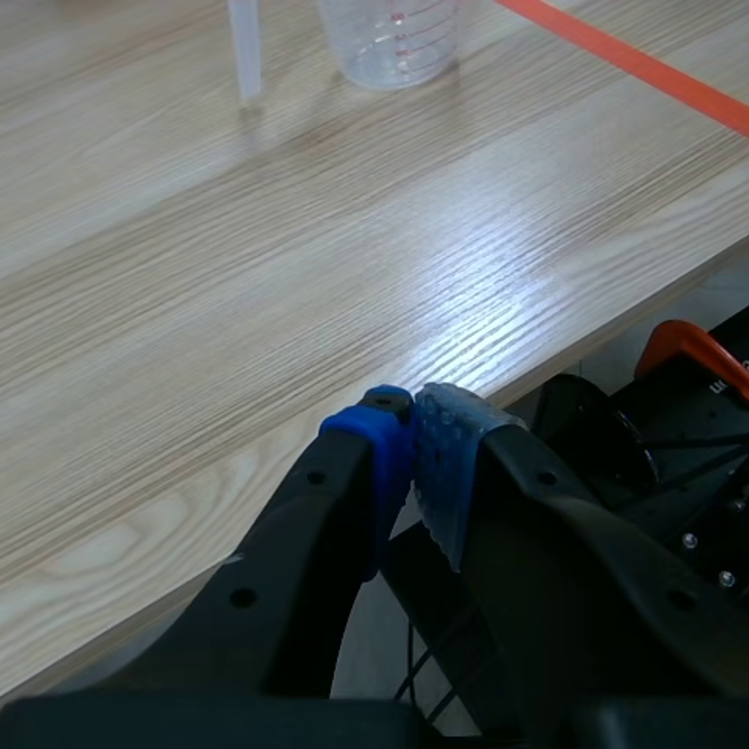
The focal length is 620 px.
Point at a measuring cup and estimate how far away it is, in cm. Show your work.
Pixel: (389, 42)
Edges: (330, 44), (456, 44)
Size in the image = 456 - 330 = 126 px
True size: about 7.2 cm
Depth = focal length * true size / size in the image = 620 * 7.2 / 126 = 35.4 cm
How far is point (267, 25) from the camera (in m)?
0.426
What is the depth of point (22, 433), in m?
0.260
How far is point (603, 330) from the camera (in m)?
0.251
